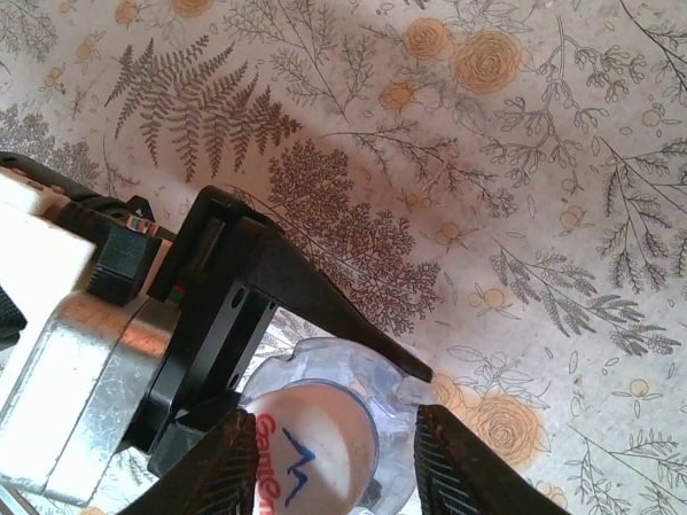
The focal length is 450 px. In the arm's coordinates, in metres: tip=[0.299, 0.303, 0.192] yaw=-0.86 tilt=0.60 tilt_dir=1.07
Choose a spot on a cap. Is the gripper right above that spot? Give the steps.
Cap: at (317, 453)
Going straight down, the gripper lands at: (354, 413)
Error right in the picture: about -0.008 m
Error up in the picture: about -0.008 m
Picture right, in the arm's axes = (cos(yaw), sin(yaw)) = (cos(-0.86), sin(-0.86)) = (0.652, -0.758)
Picture up, in the arm's axes = (-sin(yaw), cos(yaw)) = (0.758, 0.652)
Move = error right * picture right + error up * picture up = -0.008 * (0.652, -0.758) + (-0.008) * (0.758, 0.652) = (-0.011, 0.001) m
Goal = tip + move = (0.299, 0.303) + (-0.011, 0.001) = (0.288, 0.304) m
Distance to move = sqrt((-0.011)^2 + 0.001^2) = 0.011 m
Lined up (within 0.02 m)? 0.011 < 0.02, so yes
